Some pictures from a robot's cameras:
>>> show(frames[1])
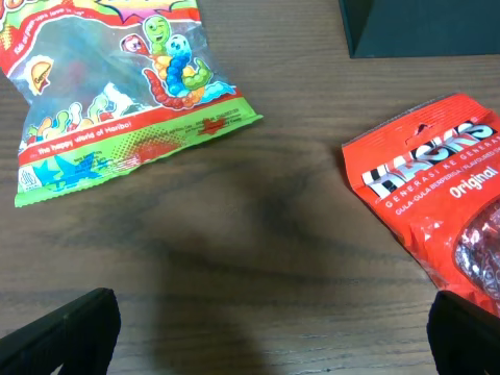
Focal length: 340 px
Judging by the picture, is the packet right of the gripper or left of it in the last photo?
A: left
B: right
B: right
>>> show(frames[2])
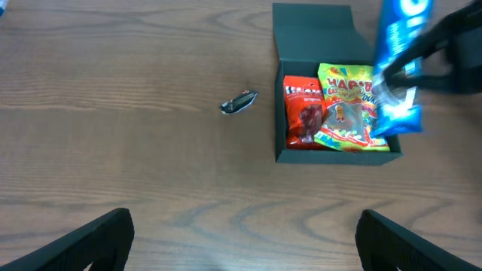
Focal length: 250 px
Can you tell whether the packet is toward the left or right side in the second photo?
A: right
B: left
A: right
